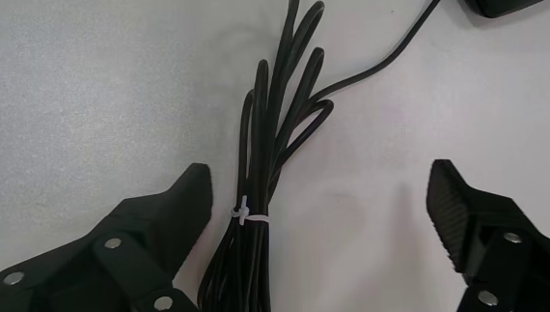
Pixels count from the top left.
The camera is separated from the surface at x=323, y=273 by 18.0 cm.
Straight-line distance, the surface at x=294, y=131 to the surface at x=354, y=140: 2.8 cm.
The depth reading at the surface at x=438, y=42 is 19.8 cm.
